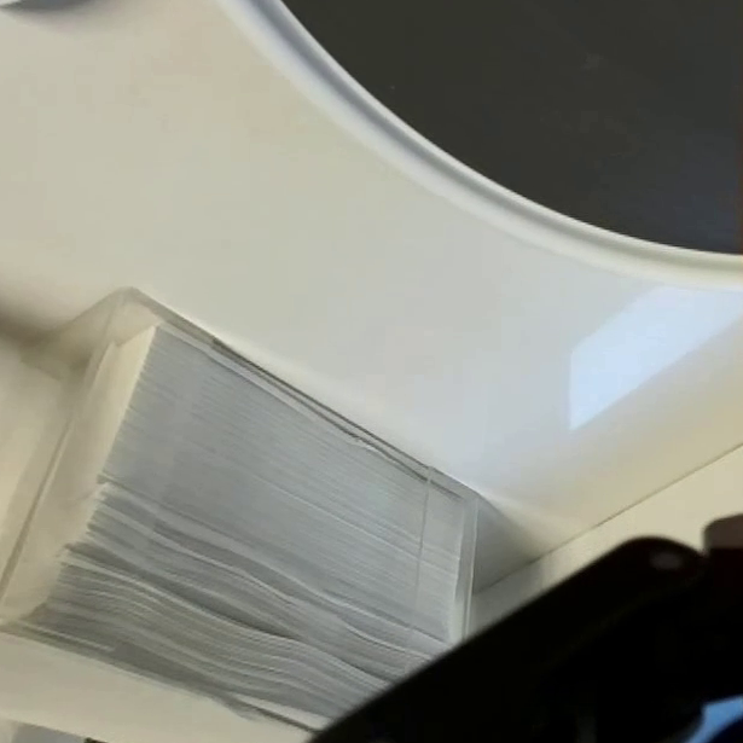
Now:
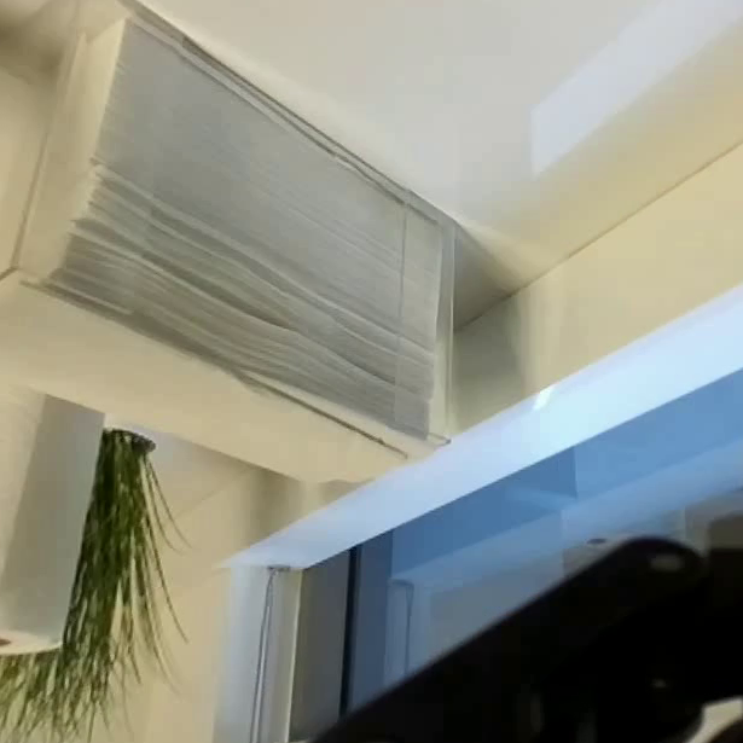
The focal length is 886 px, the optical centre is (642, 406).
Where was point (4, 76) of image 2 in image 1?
[31, 377]
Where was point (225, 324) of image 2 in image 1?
[220, 642]
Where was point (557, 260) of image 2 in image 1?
[585, 529]
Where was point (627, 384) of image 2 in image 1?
hidden
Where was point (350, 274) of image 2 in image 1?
[364, 566]
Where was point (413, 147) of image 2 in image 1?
[439, 431]
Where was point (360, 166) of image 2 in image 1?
[384, 447]
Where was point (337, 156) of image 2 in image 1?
[361, 440]
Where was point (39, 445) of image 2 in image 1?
out of view
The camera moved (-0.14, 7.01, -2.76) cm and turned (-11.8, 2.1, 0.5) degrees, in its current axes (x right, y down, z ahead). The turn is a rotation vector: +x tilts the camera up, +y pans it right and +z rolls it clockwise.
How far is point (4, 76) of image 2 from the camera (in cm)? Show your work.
Match in image 1: (31, 377)
Lens distortion: small
Without the rotation = (31, 377) rotated by (11.8, -2.1, -0.5) degrees = (-38, 193)
Shift in y = 193 - 76 = 117 px
Pixels from centre = 193 - 406 = -213 px
Depth = (focal length * move down - pixels from centre * move ahead) / shift = (886 * 7.01 - (-213) * (-2.76)) / 117 = (6210.86 - 587.88) / 117 = 5622.98 / 117 = 48.1 cm
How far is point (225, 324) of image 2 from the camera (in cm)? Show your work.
Match in image 1: (220, 642)
Lens distortion: small
Without the rotation = (220, 642) rotated by (11.8, -2.1, -0.5) degrees = (195, 460)
Shift in y = 460 - 324 = 136 px
Pixels from centre = 460 - 406 = 54 px
Depth = (focal length * move down - pixels from centre * move ahead) / shift = (886 * 7.01 - 54 * (-2.76)) / 136 = (6210.86 - (-149.04)) / 136 = 6359.9 / 136 = 46.8 cm
